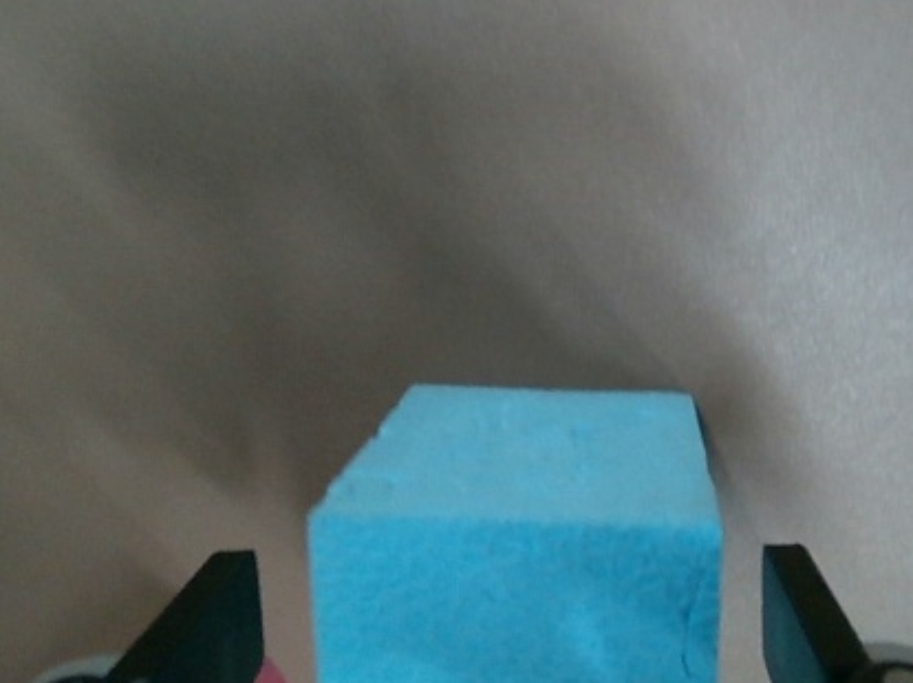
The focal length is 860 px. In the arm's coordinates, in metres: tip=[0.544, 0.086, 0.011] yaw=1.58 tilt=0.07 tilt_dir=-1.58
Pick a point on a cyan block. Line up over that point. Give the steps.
Cyan block: at (517, 543)
Spot straight below the gripper: (513, 558)
Error right in the image ~ 0.007 m
Error up in the image ~ 0.026 m
Image right, in the arm's axes = (cos(yaw), sin(yaw)) = (cos(1.58), sin(1.58)) = (-0.009, 1.000)
Image up, in the arm's axes = (-sin(yaw), cos(yaw)) = (-1.000, -0.009)
Move = error right * image right + error up * image up = 0.007 * (-0.009, 1.000) + 0.026 * (-1.000, -0.009) = (-0.026, 0.007) m
Target = tip + move = (0.544, 0.086) + (-0.026, 0.007) = (0.518, 0.093) m
Distance to move = sqrt((-0.026)**2 + 0.007**2) = 0.027 m
Lined up before the move (within 0.02 m)? 0.027 >= 0.02, so no
